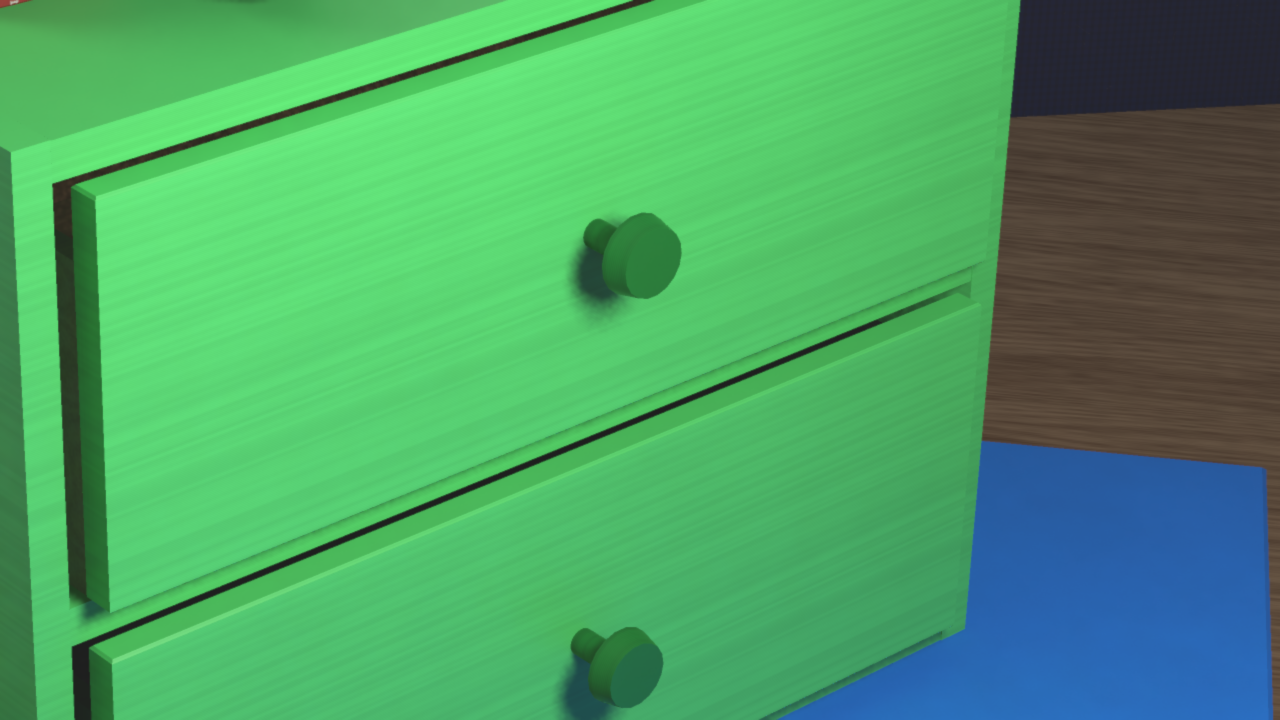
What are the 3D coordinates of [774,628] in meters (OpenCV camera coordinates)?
(0.048, 0.096, 1.354)

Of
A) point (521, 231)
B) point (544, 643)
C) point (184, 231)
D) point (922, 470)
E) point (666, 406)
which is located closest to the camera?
point (184, 231)

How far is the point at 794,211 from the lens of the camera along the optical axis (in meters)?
1.275

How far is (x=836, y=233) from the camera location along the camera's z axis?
1.295m

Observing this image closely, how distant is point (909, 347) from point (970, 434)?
6.1 cm

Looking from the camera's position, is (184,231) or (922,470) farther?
(922,470)

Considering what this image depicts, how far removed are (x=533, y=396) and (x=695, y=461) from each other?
90mm

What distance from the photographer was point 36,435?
1097mm

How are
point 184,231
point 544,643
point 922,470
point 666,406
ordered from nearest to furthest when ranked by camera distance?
1. point 184,231
2. point 544,643
3. point 922,470
4. point 666,406

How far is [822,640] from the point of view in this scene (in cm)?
137.7

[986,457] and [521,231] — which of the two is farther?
[986,457]

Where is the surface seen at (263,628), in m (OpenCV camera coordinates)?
(-0.117, 0.083, 1.174)

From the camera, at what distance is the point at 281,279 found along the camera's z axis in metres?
1.124

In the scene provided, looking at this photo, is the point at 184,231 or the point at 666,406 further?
the point at 666,406

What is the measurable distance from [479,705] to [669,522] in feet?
0.304

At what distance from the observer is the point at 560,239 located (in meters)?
1.201

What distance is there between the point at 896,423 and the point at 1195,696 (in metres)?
0.168

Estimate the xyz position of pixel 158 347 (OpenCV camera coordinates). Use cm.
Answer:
(-14.0, -0.4, 110.1)

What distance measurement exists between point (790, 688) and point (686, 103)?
25.8cm

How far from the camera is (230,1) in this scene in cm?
115.4

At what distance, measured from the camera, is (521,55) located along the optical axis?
116.3 centimetres

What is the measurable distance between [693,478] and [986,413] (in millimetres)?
2089

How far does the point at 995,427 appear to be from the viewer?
3.338m
